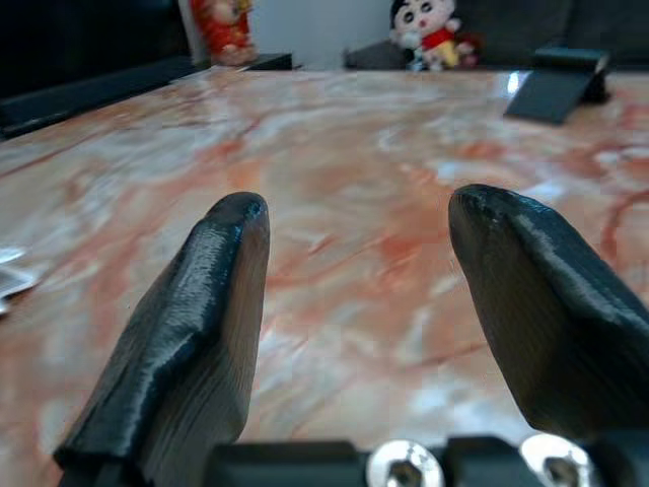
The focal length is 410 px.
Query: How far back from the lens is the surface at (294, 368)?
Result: 0.206 metres.
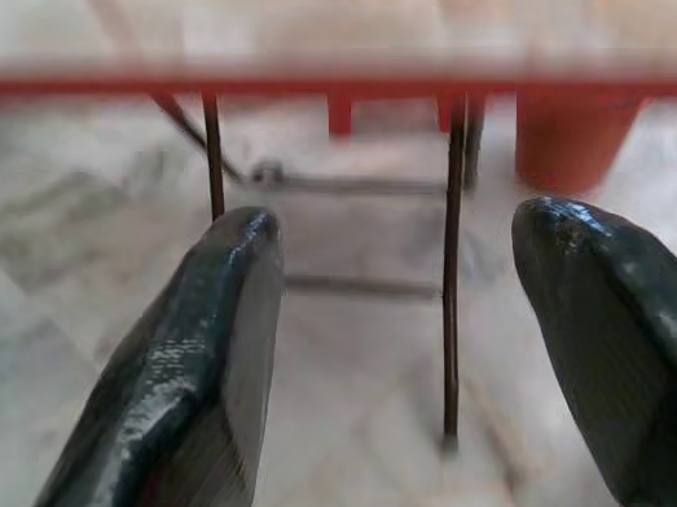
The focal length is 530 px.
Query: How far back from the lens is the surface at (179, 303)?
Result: 0.065 metres.
